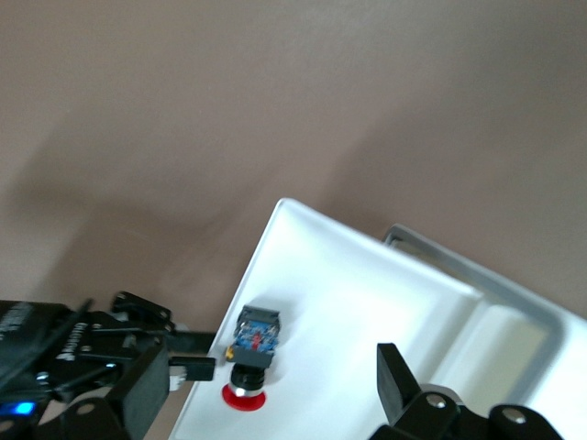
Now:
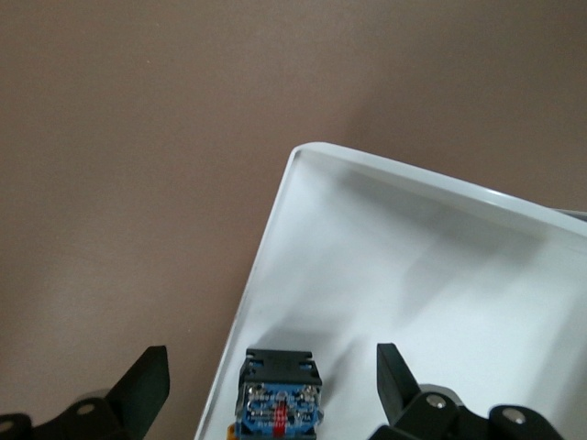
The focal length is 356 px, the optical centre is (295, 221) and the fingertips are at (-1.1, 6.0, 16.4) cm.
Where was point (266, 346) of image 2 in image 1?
[254, 304]
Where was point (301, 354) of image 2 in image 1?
[273, 311]
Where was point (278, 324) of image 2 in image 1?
[262, 294]
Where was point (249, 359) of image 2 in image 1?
[244, 310]
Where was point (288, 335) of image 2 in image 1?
[267, 300]
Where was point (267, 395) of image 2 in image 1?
[251, 327]
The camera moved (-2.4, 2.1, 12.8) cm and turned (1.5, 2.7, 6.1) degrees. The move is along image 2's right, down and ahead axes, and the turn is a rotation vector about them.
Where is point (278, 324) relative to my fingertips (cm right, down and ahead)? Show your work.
Same point in image 1: (262, 294)
Lens distortion: small, but there's too little parallax to triangulate reliably
Depth ≈ 22.6 cm
Right of the camera = (x - centre x) × depth / focal length = (278 - 295) × 22.6 / 356 = -1.1 cm
Down from the camera = (y - centre y) × depth / focal length = (324 - 221) × 22.6 / 356 = 6.5 cm
Offset = (right, down, depth) - fingertips = (-1.1, 6.5, 22.6) - (-1.1, 6.0, 16.4) = (0.0, 0.5, 6.2) cm
Between the fingers? no
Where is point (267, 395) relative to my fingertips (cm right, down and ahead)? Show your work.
Same point in image 1: (251, 327)
Lens distortion: small
With the camera's turn undone = (251, 327) rotated by (-1.5, -2.7, -6.1) degrees = (246, 343)
Shift in y = 343 - 395 = -52 px
Pixels from centre = 343 - 221 = 122 px
Depth = (focal length × move down - pixels from centre × move ahead) / shift = (356 × 2.1 - 122 × 12.8) / (-52) = (747.6 - 1561.6) / (-52) = -814 / (-52) = 15.7 cm
Right of the camera = (x - centre x) × depth / focal length = (267 - 295) × 15.7 / 356 = -1.2 cm
Down from the camera = (y - centre y) × depth / focal length = (395 - 221) × 15.7 / 356 = 7.7 cm
Offset = (right, down, depth) - fingertips = (-1.2, 7.7, 15.7) - (-1.1, 6.0, 16.4) = (-0.1, 1.7, -0.7) cm
Between the fingers? maybe
